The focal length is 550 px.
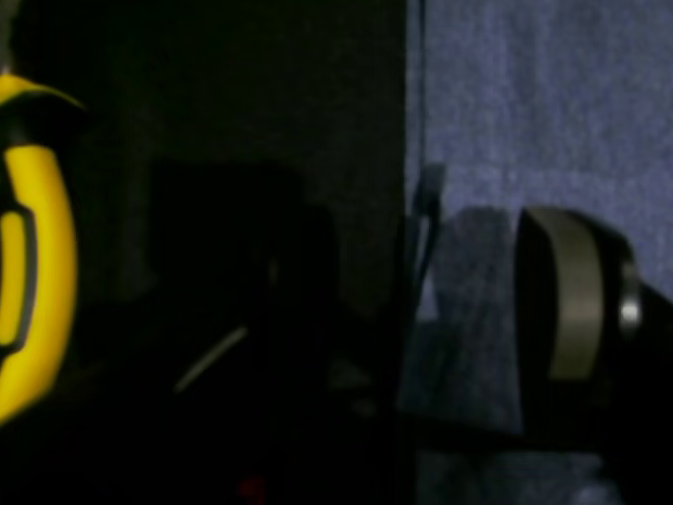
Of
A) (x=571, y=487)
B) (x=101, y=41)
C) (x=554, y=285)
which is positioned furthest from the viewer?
(x=101, y=41)

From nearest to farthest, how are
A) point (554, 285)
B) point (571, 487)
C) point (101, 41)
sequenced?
point (554, 285) < point (571, 487) < point (101, 41)

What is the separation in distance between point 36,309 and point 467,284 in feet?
0.357

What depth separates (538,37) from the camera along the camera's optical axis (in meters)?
0.147

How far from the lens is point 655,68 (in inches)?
5.44

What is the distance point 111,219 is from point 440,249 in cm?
9.2

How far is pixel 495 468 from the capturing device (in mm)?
127

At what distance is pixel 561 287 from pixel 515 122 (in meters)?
0.077

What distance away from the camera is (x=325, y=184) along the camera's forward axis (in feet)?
0.512

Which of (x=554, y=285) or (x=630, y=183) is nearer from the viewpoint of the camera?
(x=554, y=285)

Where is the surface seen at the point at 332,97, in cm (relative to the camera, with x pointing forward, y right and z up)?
(15.9, 0.0, 4.3)

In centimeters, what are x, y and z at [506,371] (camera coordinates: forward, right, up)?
(13.1, 4.3, -3.0)

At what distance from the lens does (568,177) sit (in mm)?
139

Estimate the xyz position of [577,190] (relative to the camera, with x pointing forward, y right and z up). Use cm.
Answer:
(13.8, 6.5, 1.7)

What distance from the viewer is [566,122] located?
0.141 meters

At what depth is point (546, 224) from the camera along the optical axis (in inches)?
3.47

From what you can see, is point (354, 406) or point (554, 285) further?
point (354, 406)

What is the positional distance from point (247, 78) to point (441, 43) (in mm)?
56

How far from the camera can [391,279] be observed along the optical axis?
14.8cm

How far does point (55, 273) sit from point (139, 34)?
7.2cm

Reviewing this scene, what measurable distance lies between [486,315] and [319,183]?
59mm

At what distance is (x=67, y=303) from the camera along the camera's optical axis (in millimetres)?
155
